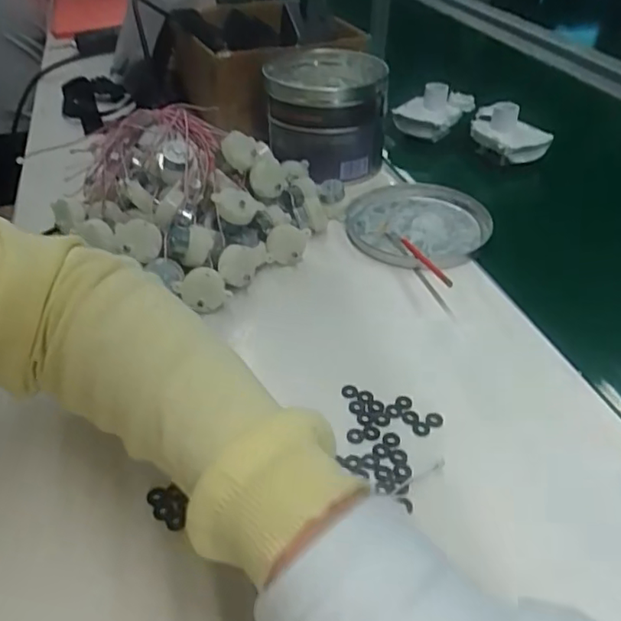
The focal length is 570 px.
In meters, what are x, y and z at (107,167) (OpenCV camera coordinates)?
(-0.177, -0.124, 0.496)

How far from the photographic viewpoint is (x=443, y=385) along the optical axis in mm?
396

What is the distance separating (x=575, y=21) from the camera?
1.576 meters

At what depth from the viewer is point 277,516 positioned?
0.196 meters

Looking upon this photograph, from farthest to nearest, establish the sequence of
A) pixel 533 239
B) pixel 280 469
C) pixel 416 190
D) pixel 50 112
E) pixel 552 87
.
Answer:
pixel 533 239, pixel 552 87, pixel 50 112, pixel 416 190, pixel 280 469

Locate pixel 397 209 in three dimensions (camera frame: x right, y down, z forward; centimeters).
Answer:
(8.6, -10.1, 56.7)

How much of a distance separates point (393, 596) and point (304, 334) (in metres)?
0.274

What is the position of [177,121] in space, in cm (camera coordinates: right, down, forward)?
(-11.2, -15.9, 47.9)

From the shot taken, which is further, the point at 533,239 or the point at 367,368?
the point at 533,239

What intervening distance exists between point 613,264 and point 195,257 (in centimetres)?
89.4

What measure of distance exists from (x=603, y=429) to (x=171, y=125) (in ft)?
1.315

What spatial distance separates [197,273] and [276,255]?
7.9 centimetres

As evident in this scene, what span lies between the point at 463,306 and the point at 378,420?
5.32 inches

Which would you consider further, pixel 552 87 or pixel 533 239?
pixel 533 239

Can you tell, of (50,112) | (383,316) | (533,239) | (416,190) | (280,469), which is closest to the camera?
(280,469)

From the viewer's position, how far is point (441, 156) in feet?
2.362

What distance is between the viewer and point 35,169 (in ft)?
1.706

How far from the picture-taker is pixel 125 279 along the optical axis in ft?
0.970

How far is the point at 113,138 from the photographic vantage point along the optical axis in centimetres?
48.3

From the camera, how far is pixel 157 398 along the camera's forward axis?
23.5 centimetres

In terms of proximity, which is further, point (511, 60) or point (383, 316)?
point (511, 60)

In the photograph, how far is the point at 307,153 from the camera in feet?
1.934

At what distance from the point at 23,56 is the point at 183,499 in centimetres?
96.9
